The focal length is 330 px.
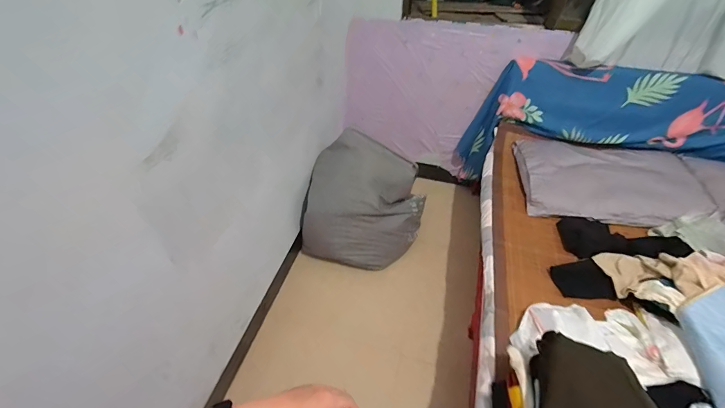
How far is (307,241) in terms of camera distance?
1.592m

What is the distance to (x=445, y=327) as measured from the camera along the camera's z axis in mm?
1523

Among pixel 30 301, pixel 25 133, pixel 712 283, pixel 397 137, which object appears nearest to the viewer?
pixel 25 133

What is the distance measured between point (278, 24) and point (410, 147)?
110.2 centimetres

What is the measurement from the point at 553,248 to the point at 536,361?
0.633 metres

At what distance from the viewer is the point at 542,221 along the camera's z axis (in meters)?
1.323

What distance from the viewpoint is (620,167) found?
1.461 m

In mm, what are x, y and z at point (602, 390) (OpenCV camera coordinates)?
(422, 328, 575)

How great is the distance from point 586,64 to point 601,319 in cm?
99.9

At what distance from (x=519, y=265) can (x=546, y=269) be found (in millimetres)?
90

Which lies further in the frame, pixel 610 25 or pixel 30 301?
pixel 610 25

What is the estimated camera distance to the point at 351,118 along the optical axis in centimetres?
195.3

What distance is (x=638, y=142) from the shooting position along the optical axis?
59.41 inches

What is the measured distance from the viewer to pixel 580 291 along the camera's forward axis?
1.081 metres

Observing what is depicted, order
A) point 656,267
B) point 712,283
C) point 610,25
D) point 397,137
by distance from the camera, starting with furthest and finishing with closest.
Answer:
point 397,137
point 610,25
point 656,267
point 712,283

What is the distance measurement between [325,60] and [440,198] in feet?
3.514

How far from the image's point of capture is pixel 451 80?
67.75 inches

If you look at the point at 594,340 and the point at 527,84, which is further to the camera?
the point at 527,84

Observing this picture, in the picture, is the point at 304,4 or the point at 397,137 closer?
the point at 304,4

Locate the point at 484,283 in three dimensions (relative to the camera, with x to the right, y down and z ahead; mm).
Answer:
(412, 267, 1104)

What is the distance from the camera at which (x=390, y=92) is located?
6.212 feet

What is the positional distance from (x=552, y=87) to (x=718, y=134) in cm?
73.4

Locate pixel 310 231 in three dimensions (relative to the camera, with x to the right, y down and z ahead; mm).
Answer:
(-247, 132, 1562)
